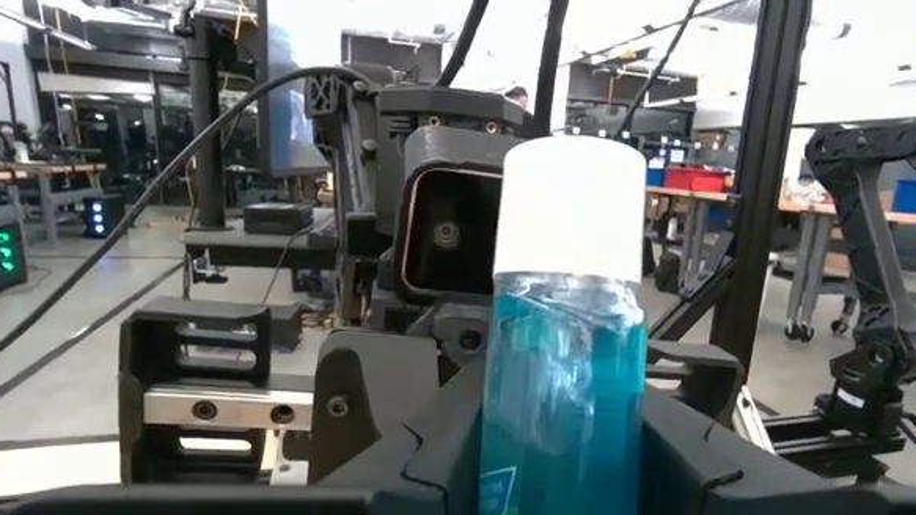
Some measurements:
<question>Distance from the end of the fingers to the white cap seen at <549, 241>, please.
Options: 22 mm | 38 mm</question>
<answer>38 mm</answer>
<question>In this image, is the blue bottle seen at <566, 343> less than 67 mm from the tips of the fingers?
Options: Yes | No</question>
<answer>Yes</answer>
